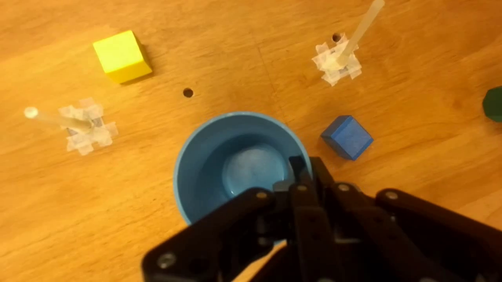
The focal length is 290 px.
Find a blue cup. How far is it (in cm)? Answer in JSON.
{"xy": [237, 149], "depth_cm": 21.4}
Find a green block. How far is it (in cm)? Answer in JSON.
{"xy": [490, 100], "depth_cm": 30.6}
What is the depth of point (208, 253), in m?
0.089
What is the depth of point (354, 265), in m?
0.085
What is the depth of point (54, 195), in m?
0.269
